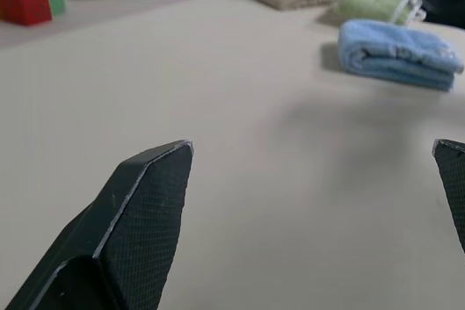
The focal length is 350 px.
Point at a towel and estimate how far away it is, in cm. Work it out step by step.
Position in the image: (383, 50)
Edges: (338, 42), (463, 65)
Size in the image = √((463 − 338)² + (65 − 42)²) = 127 px
Actual size ≈ 15.5 cm
Distance from the camera = focal length × actual size / size in the image = 350 × 15.5 / 127 = 42.7 cm
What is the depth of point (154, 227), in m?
0.074
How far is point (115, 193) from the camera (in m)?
0.066
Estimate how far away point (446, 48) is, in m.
0.458
